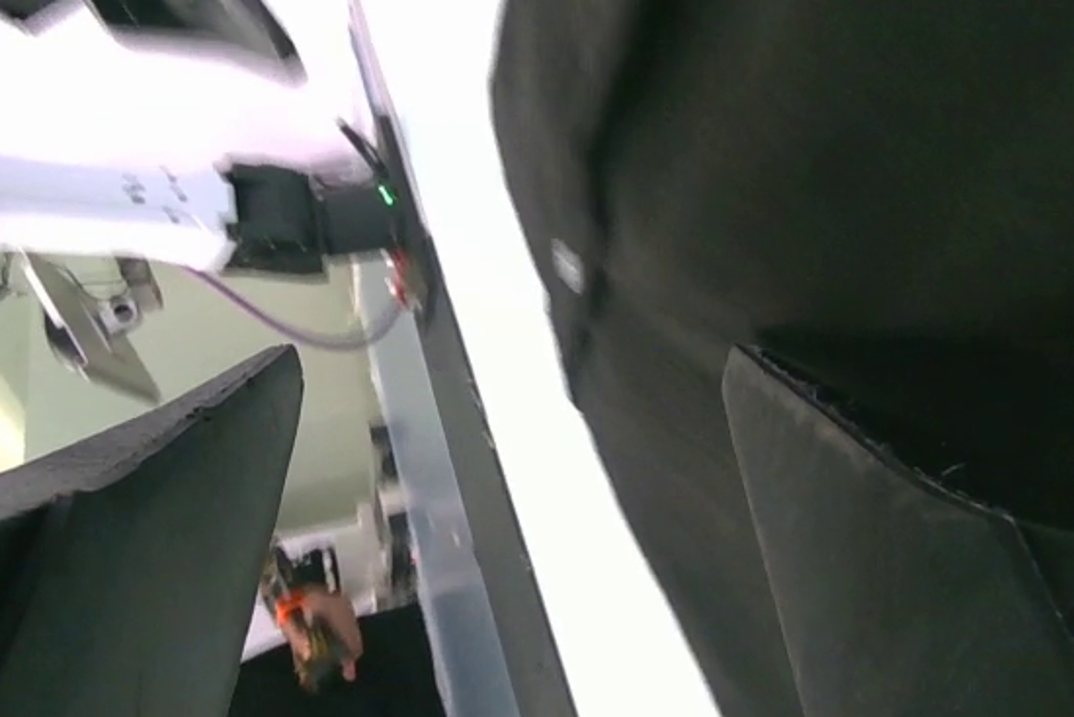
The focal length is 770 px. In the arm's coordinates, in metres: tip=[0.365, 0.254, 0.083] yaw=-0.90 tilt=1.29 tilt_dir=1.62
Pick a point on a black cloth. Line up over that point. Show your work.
Black cloth: pixel (817, 71)
Going straight down, the gripper lands at: (750, 310)
Offset right in the image ≈ 0.014 m
Offset up in the image ≈ 0.051 m
Image right, in the arm's axes = (cos(yaw), sin(yaw)) = (cos(-0.90), sin(-0.90)) = (0.622, -0.783)
Image up, in the arm's axes = (-sin(yaw), cos(yaw)) = (0.783, 0.622)
Move = offset right * image right + offset up * image up = 0.014 * (0.622, -0.783) + 0.051 * (0.783, 0.622) = (0.049, 0.021) m
Goal = tip + move = (0.365, 0.254) + (0.049, 0.021) = (0.414, 0.275) m
Length of the move = sqrt(0.049^2 + 0.021^2) = 0.053 m
Lined up already (within 0.02 m)? 0.053 >= 0.02, so no
